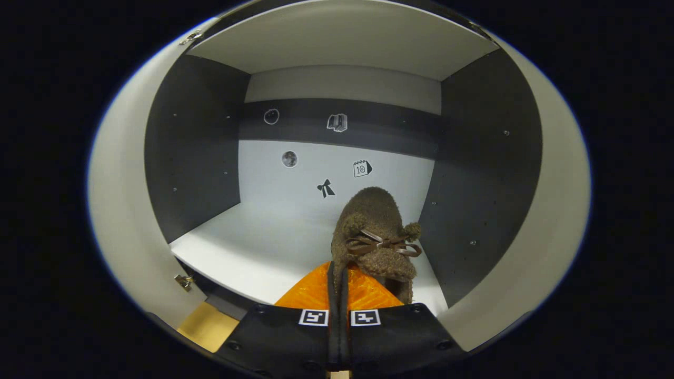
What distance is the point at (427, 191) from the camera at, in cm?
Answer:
It's about 36 cm away.
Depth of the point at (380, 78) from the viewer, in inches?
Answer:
11 in or so.
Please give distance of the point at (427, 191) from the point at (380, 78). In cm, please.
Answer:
It's about 32 cm.
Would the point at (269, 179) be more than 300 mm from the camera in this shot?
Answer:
yes
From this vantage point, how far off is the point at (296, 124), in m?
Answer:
0.35 m or so.
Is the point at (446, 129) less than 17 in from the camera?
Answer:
yes
